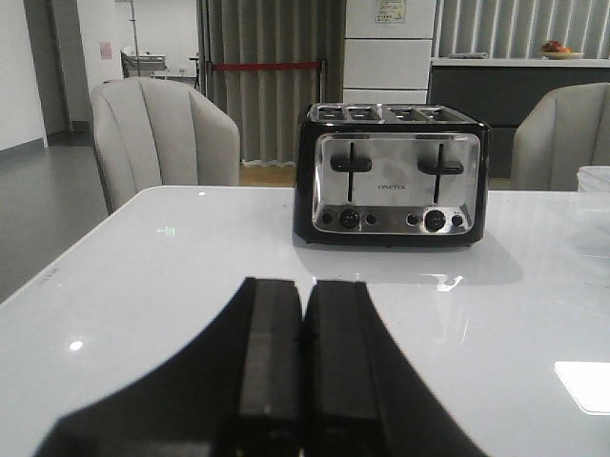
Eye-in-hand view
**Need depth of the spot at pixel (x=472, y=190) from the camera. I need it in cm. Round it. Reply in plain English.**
The z-distance from the camera to the spot at pixel (x=472, y=190) is 62 cm.

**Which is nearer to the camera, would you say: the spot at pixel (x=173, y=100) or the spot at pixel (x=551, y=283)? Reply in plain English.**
Out of the spot at pixel (x=173, y=100) and the spot at pixel (x=551, y=283), closest to the camera is the spot at pixel (x=551, y=283).

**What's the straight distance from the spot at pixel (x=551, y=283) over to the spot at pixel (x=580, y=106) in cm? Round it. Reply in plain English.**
Taking depth into account, the spot at pixel (x=551, y=283) and the spot at pixel (x=580, y=106) are 130 cm apart.

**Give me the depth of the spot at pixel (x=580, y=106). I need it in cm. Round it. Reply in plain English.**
Relative to the camera, the spot at pixel (x=580, y=106) sits at a depth of 161 cm.

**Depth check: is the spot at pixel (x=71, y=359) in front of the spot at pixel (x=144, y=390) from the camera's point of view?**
no

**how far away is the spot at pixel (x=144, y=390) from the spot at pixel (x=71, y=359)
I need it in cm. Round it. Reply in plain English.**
The spot at pixel (x=71, y=359) and the spot at pixel (x=144, y=390) are 41 cm apart.

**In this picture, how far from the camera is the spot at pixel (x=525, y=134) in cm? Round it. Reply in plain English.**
The spot at pixel (x=525, y=134) lies at roughly 160 cm from the camera.

